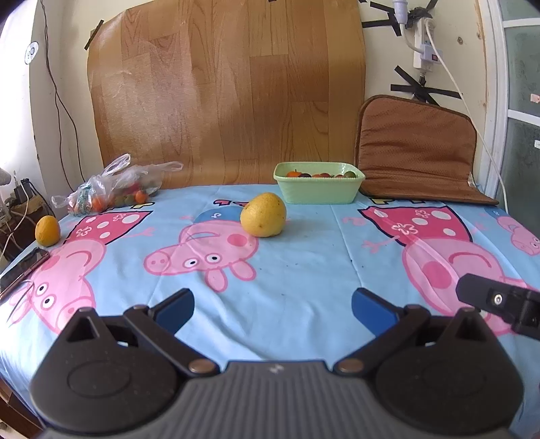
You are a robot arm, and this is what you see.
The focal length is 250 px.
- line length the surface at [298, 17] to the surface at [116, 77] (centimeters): 50
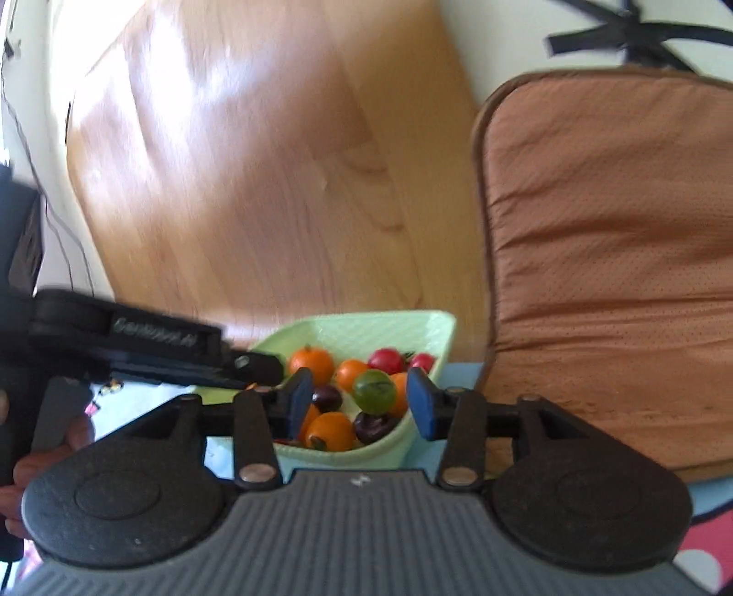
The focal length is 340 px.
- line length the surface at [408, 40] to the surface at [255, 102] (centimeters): 16
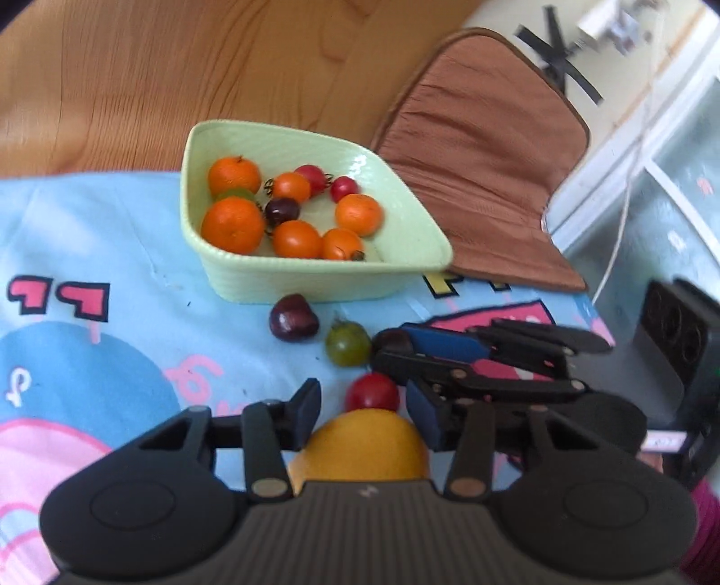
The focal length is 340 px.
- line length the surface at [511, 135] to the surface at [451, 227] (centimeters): 17
